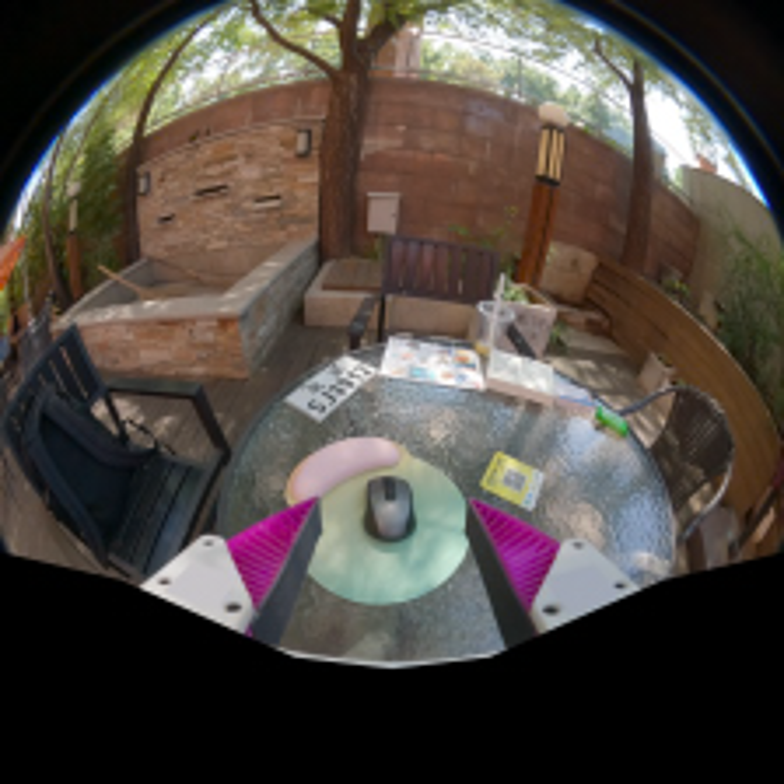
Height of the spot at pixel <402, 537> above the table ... 1.8 cm.
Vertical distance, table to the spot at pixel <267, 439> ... 0.0 cm.
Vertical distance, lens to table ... 35.1 cm.
